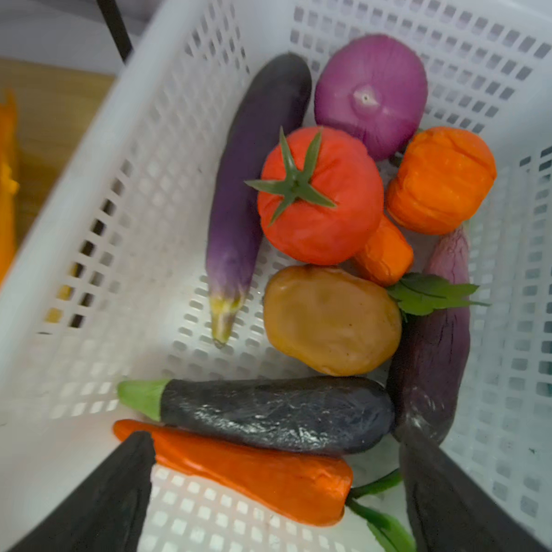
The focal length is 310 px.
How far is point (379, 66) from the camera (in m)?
0.19
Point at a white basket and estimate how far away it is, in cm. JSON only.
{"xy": [97, 315], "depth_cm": 16.1}
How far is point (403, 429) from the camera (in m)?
0.19
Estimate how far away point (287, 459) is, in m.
0.18
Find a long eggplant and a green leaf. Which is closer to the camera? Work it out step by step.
Long eggplant: at (272, 108), depth ≈ 21.4 cm
Green leaf: at (385, 531), depth ≈ 16.4 cm
Compare the depths: 16.4 < 21.4
Closer: green leaf
